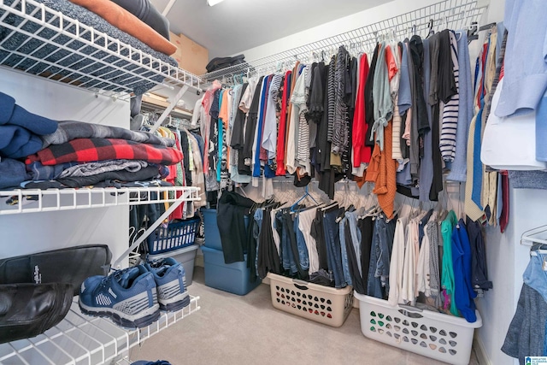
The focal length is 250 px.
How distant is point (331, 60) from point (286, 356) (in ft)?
6.01

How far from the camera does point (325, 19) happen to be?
87.7 inches

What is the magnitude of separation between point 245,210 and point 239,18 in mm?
1712

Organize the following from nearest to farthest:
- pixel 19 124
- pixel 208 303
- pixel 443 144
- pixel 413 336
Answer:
pixel 19 124, pixel 443 144, pixel 413 336, pixel 208 303

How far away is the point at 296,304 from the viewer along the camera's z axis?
6.04 ft

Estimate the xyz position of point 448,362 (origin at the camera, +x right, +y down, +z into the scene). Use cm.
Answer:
(98, 101, 139)

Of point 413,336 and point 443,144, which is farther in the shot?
point 413,336

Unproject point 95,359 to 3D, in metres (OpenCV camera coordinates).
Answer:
(-0.67, 0.66, 0.94)

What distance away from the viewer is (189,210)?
2.21 m

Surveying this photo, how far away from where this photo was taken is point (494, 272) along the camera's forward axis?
127 centimetres

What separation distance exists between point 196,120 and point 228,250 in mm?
1264

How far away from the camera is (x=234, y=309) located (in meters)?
1.92

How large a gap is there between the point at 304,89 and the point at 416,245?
3.89 feet

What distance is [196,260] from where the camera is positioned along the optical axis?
2.86 m

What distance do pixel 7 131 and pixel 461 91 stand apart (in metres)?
1.71

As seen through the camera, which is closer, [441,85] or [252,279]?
[441,85]

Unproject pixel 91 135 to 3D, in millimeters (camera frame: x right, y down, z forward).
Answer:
(-475, -122, 647)

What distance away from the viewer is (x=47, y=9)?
48cm

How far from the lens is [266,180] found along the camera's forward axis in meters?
2.11

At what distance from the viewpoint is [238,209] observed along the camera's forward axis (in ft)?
7.02

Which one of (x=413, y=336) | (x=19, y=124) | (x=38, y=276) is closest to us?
(x=19, y=124)

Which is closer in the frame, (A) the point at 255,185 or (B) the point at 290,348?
(B) the point at 290,348

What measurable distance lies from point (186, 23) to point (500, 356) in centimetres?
317
